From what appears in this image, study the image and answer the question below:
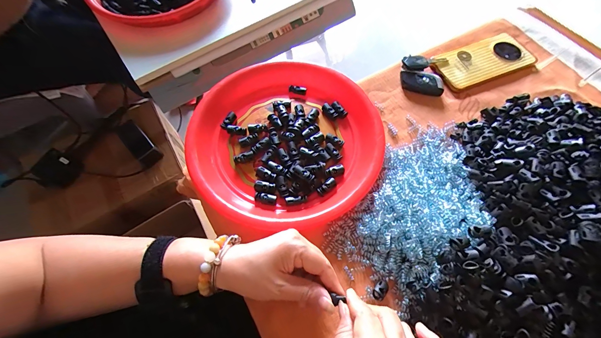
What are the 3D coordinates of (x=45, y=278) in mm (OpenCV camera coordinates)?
(-238, 102, 257)

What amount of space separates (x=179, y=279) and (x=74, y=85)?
715 millimetres

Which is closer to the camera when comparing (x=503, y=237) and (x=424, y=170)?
(x=503, y=237)

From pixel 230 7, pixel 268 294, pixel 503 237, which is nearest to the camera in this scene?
pixel 268 294

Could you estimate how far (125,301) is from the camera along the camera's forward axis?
0.891 ft

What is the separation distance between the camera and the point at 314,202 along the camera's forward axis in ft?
1.145

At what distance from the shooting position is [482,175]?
33.4 cm

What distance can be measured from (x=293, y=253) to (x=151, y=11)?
1.494 feet

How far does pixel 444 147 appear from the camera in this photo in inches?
14.83

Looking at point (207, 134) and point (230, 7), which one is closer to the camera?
point (207, 134)

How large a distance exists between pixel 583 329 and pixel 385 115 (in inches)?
12.47

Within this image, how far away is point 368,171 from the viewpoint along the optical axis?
34.7 cm

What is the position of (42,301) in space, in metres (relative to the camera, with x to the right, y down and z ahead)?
(-0.236, 0.121, 0.253)

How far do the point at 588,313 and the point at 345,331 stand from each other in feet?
0.791

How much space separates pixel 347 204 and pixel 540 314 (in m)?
0.203

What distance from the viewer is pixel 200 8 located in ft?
1.566

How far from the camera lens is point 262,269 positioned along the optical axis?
0.258m

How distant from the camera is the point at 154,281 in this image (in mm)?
267

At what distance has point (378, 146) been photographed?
359mm

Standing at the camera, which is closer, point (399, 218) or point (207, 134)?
point (399, 218)

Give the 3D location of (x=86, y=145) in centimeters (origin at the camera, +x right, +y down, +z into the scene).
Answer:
(-55.4, -6.2, 71.4)

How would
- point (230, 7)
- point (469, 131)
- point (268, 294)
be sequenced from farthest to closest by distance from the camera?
point (230, 7), point (469, 131), point (268, 294)

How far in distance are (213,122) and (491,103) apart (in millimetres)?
417
